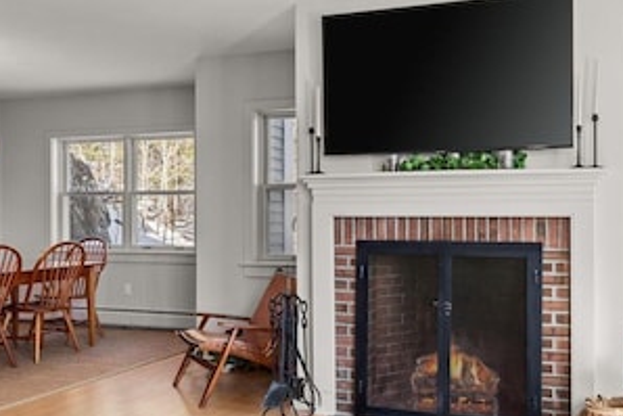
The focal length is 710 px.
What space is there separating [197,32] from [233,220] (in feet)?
4.97

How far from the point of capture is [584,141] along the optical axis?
141 inches

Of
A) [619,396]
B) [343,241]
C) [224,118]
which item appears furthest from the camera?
[224,118]

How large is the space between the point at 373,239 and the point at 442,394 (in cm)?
95

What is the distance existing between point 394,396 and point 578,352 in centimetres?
108

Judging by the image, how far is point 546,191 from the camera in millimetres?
3555

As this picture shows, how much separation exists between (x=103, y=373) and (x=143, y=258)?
2349mm

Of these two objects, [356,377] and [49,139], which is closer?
[356,377]

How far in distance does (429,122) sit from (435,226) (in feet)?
1.89

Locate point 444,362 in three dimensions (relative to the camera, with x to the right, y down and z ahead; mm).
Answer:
(727, 847, 3761)

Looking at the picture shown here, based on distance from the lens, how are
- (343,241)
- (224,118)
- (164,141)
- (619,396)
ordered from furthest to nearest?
(164,141) > (224,118) > (343,241) > (619,396)

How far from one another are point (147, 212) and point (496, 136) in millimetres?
4870

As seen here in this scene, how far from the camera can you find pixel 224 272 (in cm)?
611

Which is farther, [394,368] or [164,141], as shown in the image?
[164,141]

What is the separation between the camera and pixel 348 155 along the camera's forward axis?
4.17 m

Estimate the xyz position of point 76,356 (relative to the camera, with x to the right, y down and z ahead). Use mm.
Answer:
(-1921, 1252, 6158)

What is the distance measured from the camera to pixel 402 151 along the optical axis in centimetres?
396

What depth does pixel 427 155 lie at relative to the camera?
398 cm

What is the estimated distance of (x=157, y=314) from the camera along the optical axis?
762cm

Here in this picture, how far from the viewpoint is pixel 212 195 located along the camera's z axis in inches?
243

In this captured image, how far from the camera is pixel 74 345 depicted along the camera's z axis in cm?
652

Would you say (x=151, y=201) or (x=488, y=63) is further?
(x=151, y=201)

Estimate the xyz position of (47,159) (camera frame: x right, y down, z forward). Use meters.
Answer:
(-2.79, -0.48, 8.25)
